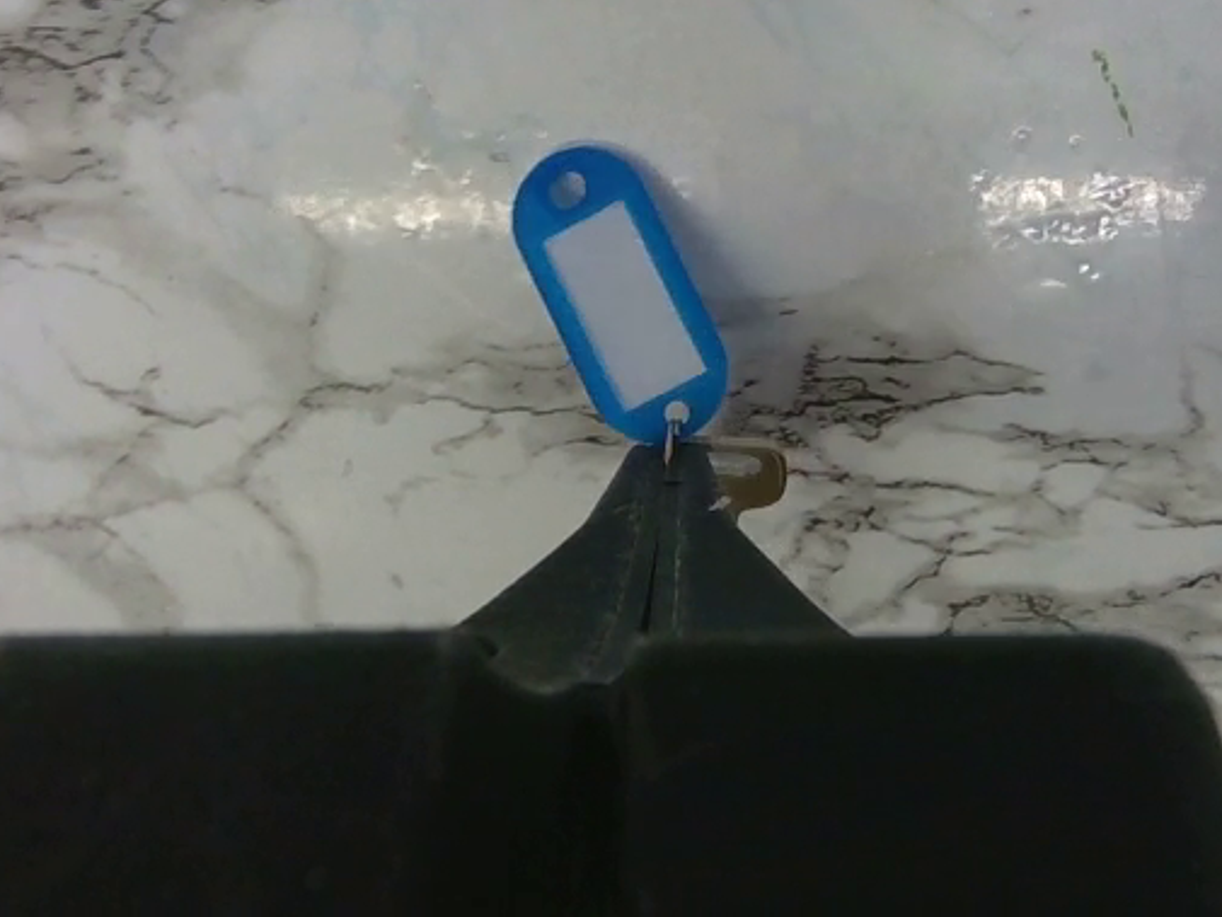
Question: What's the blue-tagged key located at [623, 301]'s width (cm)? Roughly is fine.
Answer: Roughly 2 centimetres.

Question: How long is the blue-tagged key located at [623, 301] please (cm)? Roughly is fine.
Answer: Roughly 5 centimetres.

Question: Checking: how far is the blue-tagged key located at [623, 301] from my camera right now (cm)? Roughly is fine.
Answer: Roughly 15 centimetres.

